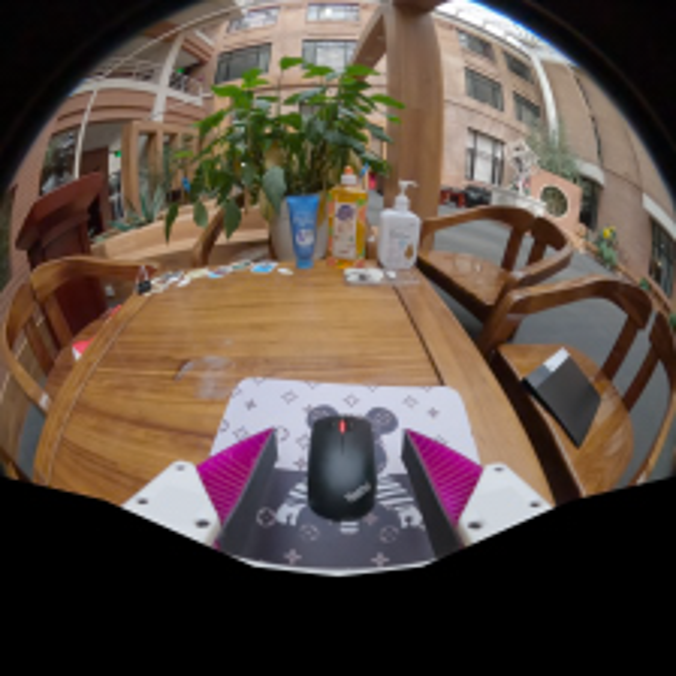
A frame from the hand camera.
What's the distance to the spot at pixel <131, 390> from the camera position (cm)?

about 26.3 cm

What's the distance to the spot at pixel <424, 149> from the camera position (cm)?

about 124.1 cm

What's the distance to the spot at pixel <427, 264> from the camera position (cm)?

about 108.4 cm

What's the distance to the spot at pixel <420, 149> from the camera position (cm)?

about 124.5 cm

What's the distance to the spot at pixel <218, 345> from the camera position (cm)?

about 34.8 cm

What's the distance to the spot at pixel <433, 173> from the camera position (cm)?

about 133.1 cm

